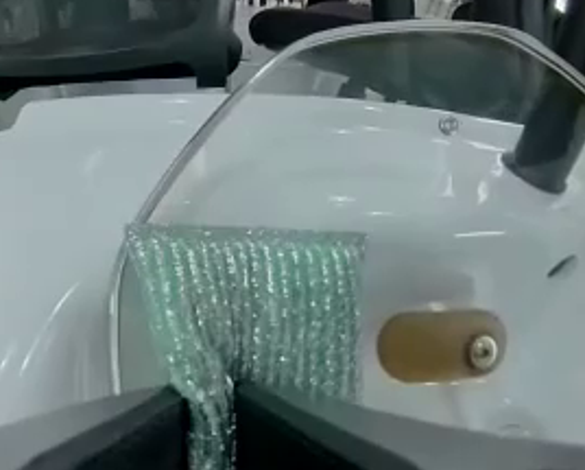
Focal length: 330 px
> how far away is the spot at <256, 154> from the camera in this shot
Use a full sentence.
From the viewpoint of this photo, the spot at <256, 154> is 167 millimetres away.
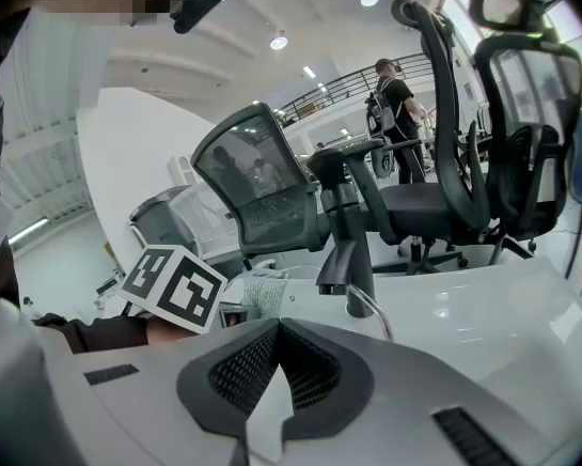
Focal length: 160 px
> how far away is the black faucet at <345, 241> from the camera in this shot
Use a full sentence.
From the viewpoint of this photo, the black faucet at <345, 241> is 173 millimetres away.
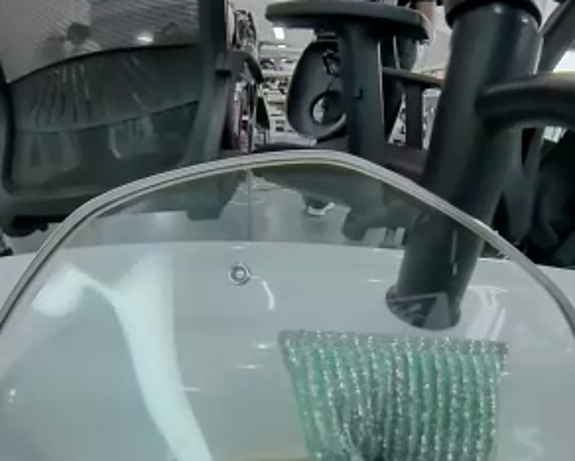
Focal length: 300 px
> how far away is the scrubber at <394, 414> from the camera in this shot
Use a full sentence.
From the viewpoint of this photo, the scrubber at <394, 414> is 87 millimetres away.
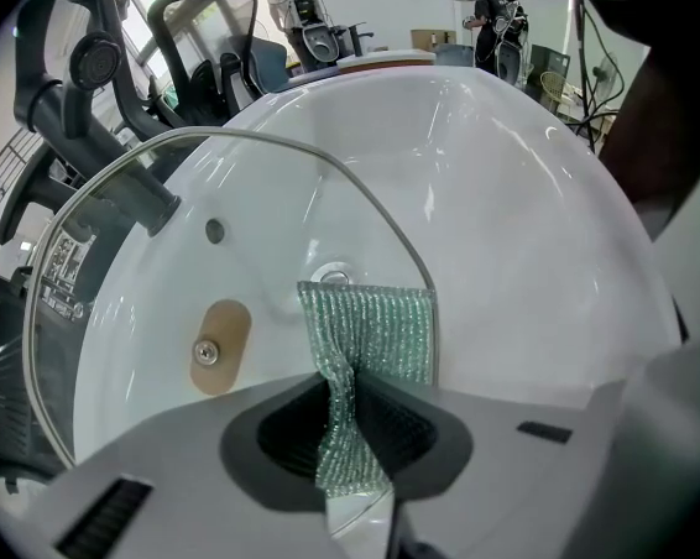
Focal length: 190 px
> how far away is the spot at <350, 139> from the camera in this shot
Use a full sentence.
From the viewpoint of this photo, the spot at <350, 139> is 242 millimetres away.
